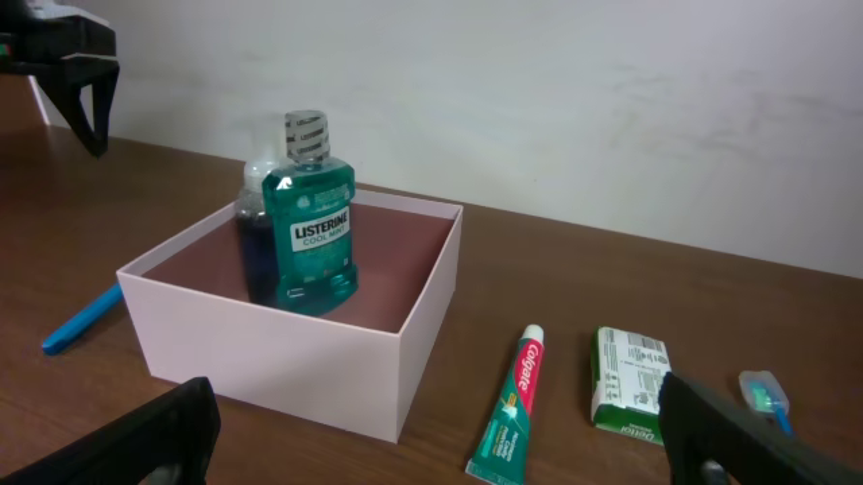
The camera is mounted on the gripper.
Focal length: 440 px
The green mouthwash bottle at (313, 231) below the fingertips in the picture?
No.
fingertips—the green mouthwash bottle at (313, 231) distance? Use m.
I'd put it at 0.277 meters.
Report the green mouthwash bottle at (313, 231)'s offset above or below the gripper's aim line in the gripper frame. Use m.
Move the gripper 0.068 meters down.
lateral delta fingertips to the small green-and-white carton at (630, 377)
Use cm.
About 14.3 centimeters right.
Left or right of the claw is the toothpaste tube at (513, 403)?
It's right for the toothpaste tube at (513, 403).
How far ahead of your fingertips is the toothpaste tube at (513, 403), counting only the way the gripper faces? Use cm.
Approx. 15.2 centimeters.
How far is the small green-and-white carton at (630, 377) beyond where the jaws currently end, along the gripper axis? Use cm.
Approximately 17.0 centimeters.
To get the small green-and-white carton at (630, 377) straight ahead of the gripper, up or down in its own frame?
Move the gripper down.
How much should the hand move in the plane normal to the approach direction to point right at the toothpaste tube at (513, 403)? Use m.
Move 0.057 meters right and 0.152 meters down.
